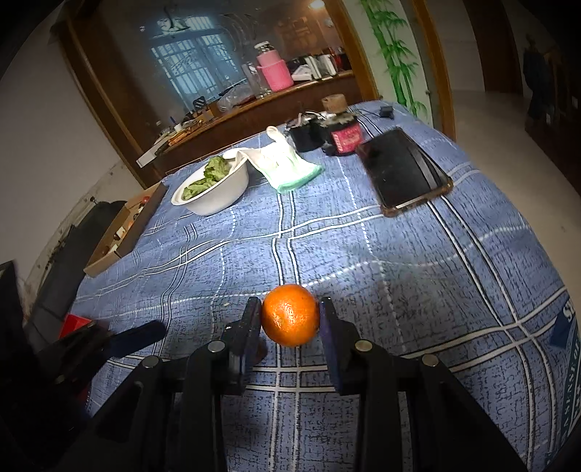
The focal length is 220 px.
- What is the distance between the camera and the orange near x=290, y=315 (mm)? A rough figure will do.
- Estimated at 108 mm.
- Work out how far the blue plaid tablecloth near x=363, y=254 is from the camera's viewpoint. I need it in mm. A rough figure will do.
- The blue plaid tablecloth near x=363, y=254 sits about 178 mm away.
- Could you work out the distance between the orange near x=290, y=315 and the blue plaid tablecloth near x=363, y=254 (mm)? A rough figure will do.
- Estimated: 96 mm.
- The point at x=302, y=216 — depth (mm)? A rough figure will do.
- Approximately 245 mm.
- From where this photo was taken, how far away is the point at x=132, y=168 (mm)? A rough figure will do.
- 1193 mm, roughly.
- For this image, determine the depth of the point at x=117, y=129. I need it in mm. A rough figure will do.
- The point at x=117, y=129 sits about 1025 mm away.
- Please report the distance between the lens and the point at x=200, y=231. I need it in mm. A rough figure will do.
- The depth is 314 mm.
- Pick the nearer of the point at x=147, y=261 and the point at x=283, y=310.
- The point at x=283, y=310 is closest.
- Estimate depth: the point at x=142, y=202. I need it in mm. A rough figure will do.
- 562 mm, roughly.
